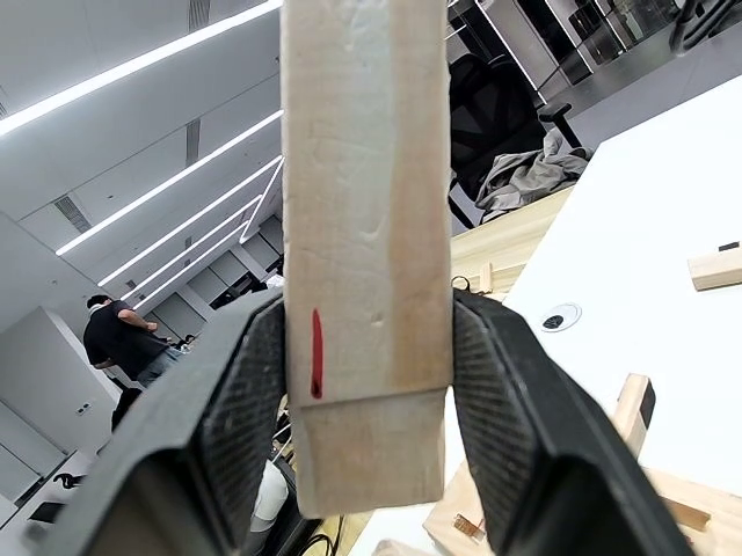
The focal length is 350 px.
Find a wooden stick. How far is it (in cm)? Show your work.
Pixel: (364, 75)
Edge pixels: (287, 258), (449, 255)
Span in the image = √((449 - 287)² + (258 - 255)²) = 162 px
Physical span ≈ 3.9 cm
Depth = focal length × physical span / span in the image = 350 × 3.9 / 162 = 8.4 cm
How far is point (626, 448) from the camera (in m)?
0.050
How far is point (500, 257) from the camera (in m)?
0.794
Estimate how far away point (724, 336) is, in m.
0.314
